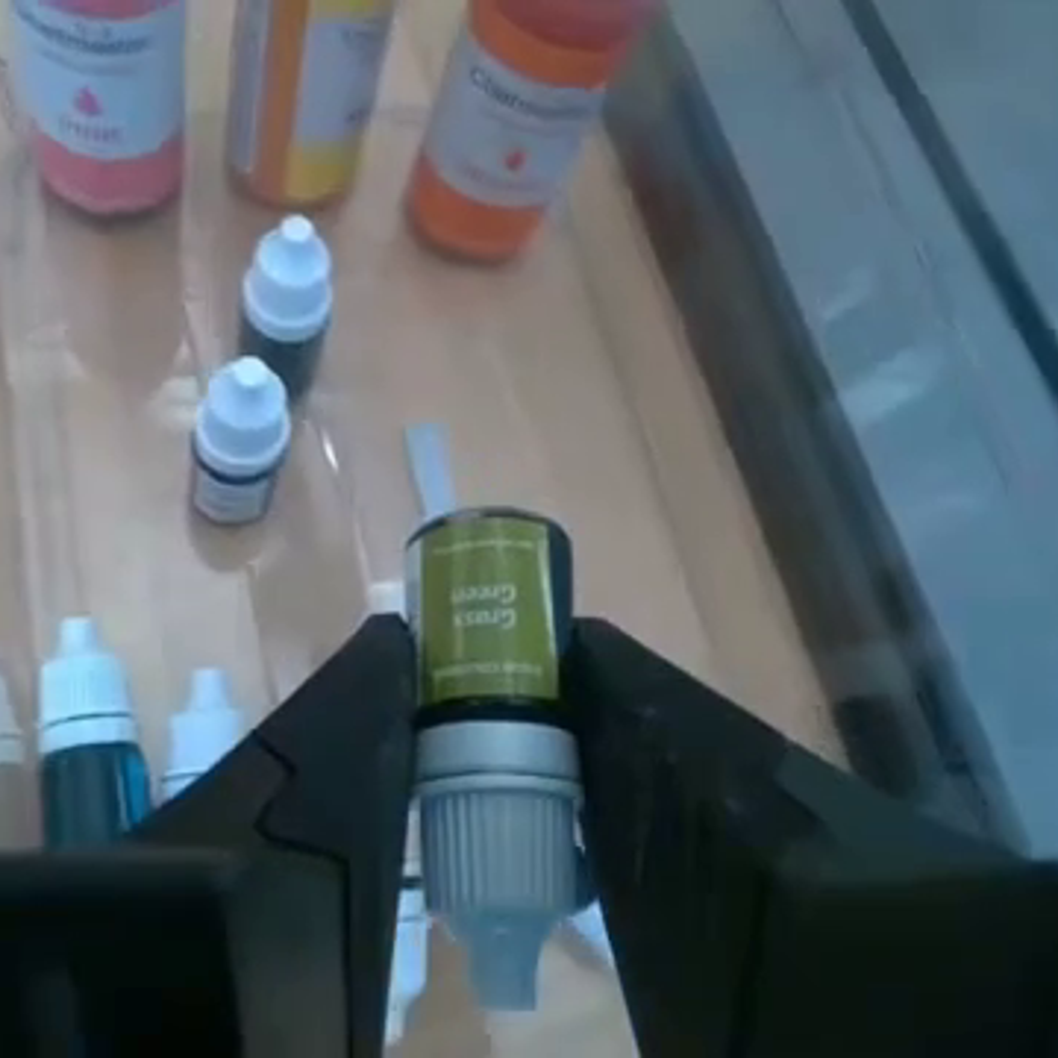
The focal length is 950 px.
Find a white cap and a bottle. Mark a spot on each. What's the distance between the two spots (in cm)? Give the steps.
White cap: at (86, 718), depth ≈ 15.8 cm
Bottle: at (536, 54), depth ≈ 18.4 cm
Offset in the image plane ≈ 14.7 cm
Depth offset = 18.4 - 15.8 = 2.6 cm
Distance = √(offset in the image plane² + depth offset²) = √(14.7² + 2.6²) = 14.9 cm
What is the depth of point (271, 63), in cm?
19.9
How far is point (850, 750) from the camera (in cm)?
20.8
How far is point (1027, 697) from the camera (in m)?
0.22
